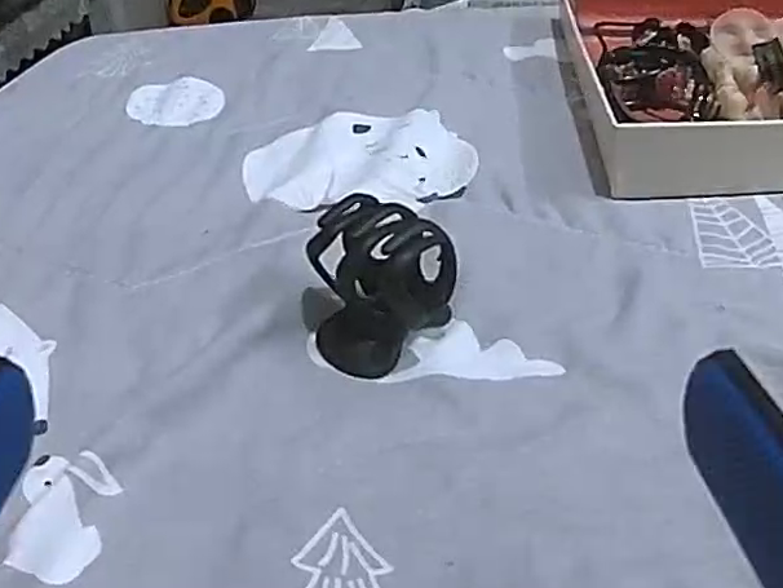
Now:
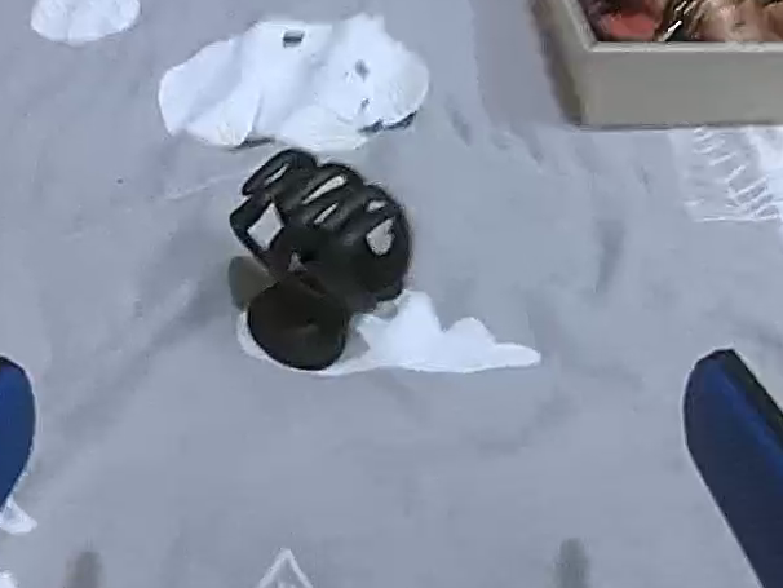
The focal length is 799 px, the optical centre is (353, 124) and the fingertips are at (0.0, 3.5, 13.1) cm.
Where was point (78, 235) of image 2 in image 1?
[166, 277]
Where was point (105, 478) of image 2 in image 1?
[183, 457]
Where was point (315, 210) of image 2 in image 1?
[376, 237]
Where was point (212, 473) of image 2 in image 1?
[279, 452]
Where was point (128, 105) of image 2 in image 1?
[214, 178]
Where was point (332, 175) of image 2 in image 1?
[391, 212]
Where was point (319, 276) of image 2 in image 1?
[380, 298]
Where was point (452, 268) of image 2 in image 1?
[493, 305]
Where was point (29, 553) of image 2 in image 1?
[113, 512]
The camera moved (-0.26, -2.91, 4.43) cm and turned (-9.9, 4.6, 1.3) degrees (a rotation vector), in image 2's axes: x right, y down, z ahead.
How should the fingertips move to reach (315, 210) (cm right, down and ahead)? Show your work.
In image 1: (376, 237)
Lens distortion: small
Corrected for the turn = (376, 237) rotated by (9.9, -4.6, -1.3) degrees = (313, 98)
Disparity in y = 98 - 210 = -112 px
Pixels from centre = 98 - 124 = -26 px
Depth = (focal length × move down - pixels from centre × move ahead) / disparity = (799 × (-2.91) - (-26) × 4.43) / (-112) = (-2325.09 - (-115.18)) / (-112) = -2209.91 / (-112) = 19.7 cm
Right of the camera = (x - centre x) × depth / focal length = (315 - 353) × 19.7 / 799 = -0.9 cm
Down from the camera = (y - centre y) × depth / focal length = (210 - 124) × 19.7 / 799 = 2.1 cm
Offset = (right, down, depth) - fingertips = (-0.9, 2.1, 19.7) - (0.0, 3.5, 13.1) = (-0.9, -1.4, 6.6) cm
Would the fingertips close on that exact spot? no
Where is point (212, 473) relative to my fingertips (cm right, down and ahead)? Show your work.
In image 1: (279, 452)
Lens distortion: noticeable, but triangulation still works here
Corrected for the turn = (279, 452) rotated by (9.9, -4.6, -1.3) degrees = (225, 305)
Disparity in y = 305 - 473 = -168 px
Pixels from centre = 305 - 124 = 181 px
Depth = (focal length × move down - pixels from centre × move ahead) / disparity = (799 × (-2.91) - 181 × 4.43) / (-168) = (-2325.09 - 801.83) / (-168) = -3126.92 / (-168) = 18.6 cm
Right of the camera ≈ -3.6 cm
Down from the camera ≈ 8.8 cm
Offset = (right, down, depth) - fingertips = (-3.6, 8.8, 18.6) - (0.0, 3.5, 13.1) = (-3.6, 5.3, 5.5) cm
Would the fingertips close on that exact spot? no
